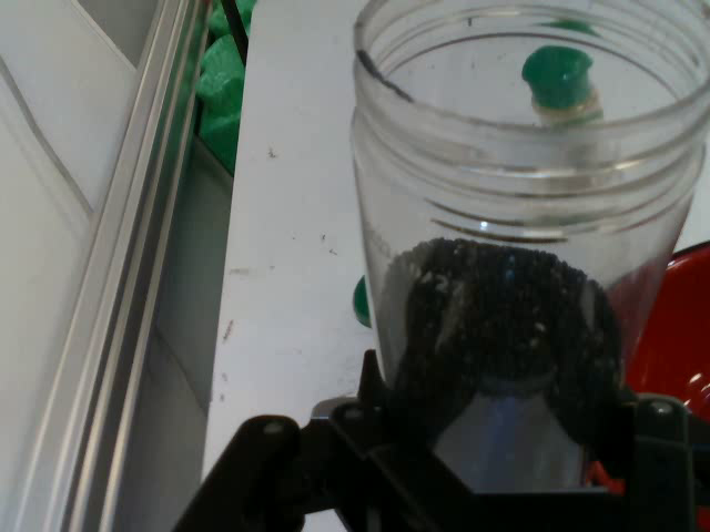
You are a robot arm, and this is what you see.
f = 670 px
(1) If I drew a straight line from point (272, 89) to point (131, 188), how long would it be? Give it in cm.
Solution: 17.9 centimetres.
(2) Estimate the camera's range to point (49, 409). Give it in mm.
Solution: 541 millimetres.
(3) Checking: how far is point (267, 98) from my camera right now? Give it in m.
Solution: 0.652 metres.
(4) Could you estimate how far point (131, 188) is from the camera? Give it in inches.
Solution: 27.2 inches.
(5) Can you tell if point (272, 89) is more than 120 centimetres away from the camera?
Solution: No.
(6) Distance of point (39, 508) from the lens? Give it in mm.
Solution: 483 millimetres.
